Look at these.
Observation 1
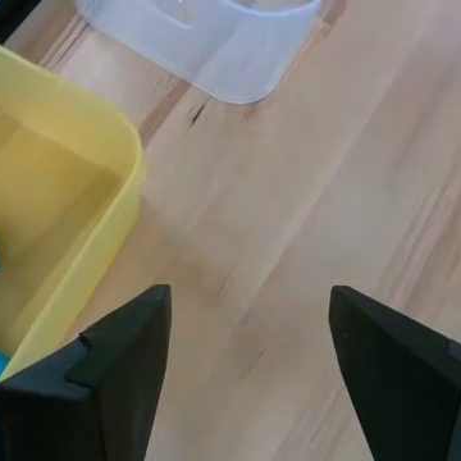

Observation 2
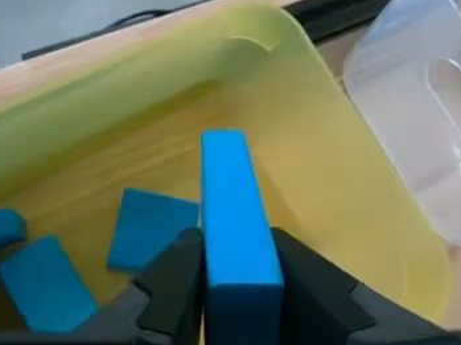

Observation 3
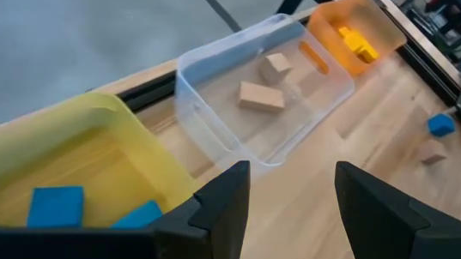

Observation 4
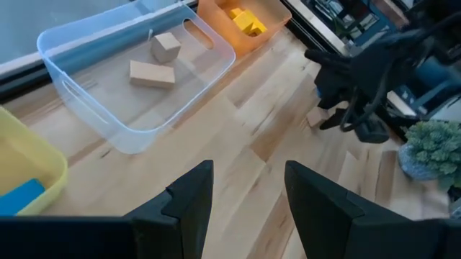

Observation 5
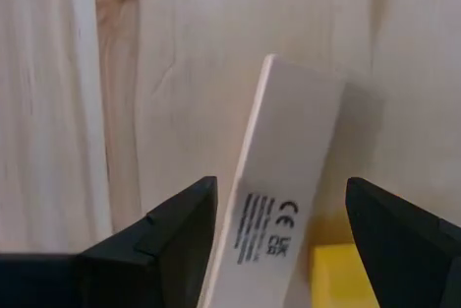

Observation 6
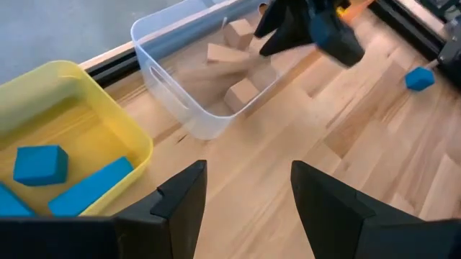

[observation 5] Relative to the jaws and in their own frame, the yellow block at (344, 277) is 2 centimetres right, 3 centimetres down and 1 centimetre back.
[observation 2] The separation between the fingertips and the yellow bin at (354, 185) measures 7 centimetres.
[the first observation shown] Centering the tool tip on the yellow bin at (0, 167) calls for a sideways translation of 12 centimetres left.
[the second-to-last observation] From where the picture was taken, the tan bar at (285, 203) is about 12 centimetres away.
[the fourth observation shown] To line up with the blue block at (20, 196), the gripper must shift left.
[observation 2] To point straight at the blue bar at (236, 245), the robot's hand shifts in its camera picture up.
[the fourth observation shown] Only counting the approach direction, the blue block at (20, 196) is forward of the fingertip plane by 7 centimetres.
